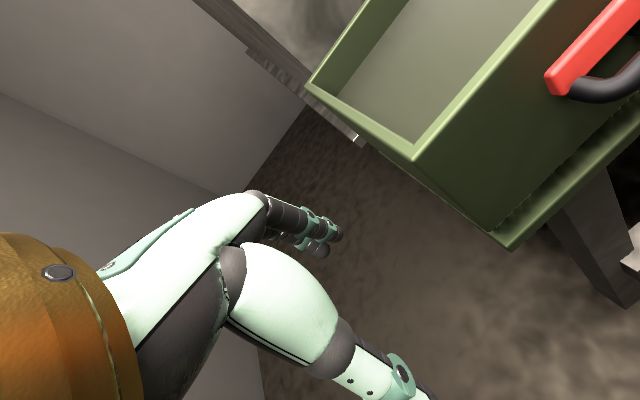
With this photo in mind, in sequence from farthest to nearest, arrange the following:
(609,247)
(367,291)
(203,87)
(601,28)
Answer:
1. (203,87)
2. (367,291)
3. (609,247)
4. (601,28)

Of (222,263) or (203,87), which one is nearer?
(222,263)

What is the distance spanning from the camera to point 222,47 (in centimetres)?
206.7

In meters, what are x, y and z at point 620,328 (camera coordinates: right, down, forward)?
(0.651, 0.278, 0.620)

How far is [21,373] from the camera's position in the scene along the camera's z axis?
0.03m

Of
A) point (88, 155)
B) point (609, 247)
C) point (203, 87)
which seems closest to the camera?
point (609, 247)

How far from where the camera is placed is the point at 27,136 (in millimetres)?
1653

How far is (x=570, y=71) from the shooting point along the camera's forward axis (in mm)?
124

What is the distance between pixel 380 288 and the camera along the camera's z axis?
3.651 feet

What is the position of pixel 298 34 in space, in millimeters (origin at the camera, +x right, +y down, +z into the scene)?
(-23, -175, 302)

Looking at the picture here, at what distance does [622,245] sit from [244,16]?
2.020 feet

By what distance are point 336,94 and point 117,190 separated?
1980mm

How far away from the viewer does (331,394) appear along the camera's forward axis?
3.508 feet

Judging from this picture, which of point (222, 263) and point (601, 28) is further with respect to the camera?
point (601, 28)

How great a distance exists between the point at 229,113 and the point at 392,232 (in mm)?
1735

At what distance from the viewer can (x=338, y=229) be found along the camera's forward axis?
0.587 ft

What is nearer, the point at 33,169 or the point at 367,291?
the point at 367,291

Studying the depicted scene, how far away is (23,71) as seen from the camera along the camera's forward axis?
1794mm

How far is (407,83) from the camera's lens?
0.21m

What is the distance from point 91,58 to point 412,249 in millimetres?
2286

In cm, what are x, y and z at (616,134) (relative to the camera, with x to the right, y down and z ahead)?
(18.1, -4.0, 17.5)

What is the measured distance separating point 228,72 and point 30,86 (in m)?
1.24

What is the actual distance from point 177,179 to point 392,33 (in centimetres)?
246.4
